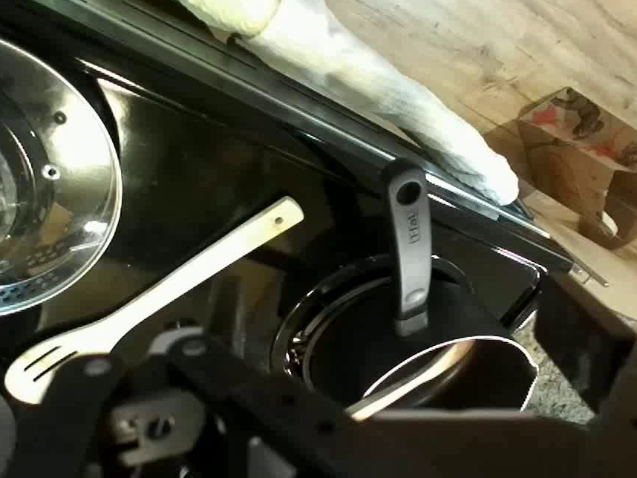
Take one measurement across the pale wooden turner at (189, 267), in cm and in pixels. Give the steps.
Physical size ≈ 29.6 cm
Edges: (9, 392), (290, 198)
Size in the image = √((290 - 9)² + (392 - 198)²) = 341 px
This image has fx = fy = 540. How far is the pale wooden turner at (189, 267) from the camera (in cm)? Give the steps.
Depth = focal length × physical size / size in the image = 540 × 29.6 / 341 = 46.9 cm
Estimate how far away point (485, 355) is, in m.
0.584
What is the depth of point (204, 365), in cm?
11.0
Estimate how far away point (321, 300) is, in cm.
52.4
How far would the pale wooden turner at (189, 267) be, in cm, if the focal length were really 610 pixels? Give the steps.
Depth = focal length × physical size / size in the image = 610 × 29.6 / 341 = 53.0 cm
